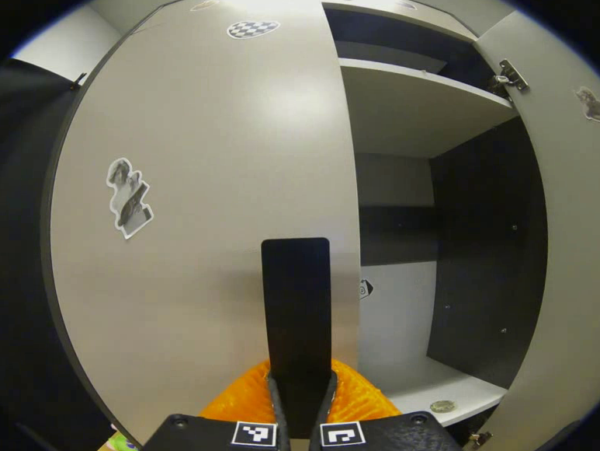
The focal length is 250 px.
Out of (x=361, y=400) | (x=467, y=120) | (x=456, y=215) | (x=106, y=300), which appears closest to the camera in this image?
(x=361, y=400)

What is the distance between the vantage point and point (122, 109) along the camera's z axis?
156 millimetres

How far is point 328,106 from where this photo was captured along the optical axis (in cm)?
16.7

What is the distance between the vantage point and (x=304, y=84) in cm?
16.7

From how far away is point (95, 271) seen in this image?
5.57 inches

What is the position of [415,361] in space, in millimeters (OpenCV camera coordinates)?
(248, 319, 411)

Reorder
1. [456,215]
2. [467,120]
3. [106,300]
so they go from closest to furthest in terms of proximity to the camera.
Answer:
1. [106,300]
2. [467,120]
3. [456,215]

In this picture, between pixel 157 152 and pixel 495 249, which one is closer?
pixel 157 152

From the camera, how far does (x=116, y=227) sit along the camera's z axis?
0.475 ft

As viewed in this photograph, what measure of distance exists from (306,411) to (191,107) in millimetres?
244

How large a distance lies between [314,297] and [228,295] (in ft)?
0.206

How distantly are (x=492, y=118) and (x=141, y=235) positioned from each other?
41.7 centimetres

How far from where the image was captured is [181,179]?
6.03 inches

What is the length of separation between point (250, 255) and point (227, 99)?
0.435 ft

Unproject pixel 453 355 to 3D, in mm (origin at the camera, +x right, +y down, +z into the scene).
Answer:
(281, 259, 327)

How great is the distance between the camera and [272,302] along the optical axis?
0.116m

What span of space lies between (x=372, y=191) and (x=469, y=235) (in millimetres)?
202

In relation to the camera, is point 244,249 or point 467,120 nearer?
point 244,249

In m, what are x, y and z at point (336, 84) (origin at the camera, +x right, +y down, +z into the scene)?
(0.028, -0.131, 0.170)

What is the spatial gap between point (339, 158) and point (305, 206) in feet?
0.149

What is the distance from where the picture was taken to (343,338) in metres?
0.146

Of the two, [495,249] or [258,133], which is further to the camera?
[495,249]

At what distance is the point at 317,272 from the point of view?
0.383 ft
